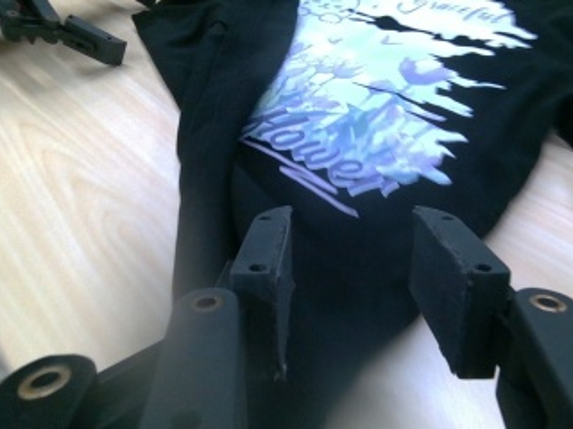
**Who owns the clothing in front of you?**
I can't tell from the photo.

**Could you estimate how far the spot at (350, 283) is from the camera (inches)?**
6.9

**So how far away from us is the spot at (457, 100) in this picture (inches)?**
9.2

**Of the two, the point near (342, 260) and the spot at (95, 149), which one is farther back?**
spot at (95, 149)

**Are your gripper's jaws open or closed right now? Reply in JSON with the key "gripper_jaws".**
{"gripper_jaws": "open"}

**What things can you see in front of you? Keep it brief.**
A black printed T-shirt, a light wood-look surface, my gripper's jaws, and part of another black mechanical gripper.

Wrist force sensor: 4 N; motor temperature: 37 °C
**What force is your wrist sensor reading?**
4 N

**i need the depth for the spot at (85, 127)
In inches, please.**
10.7

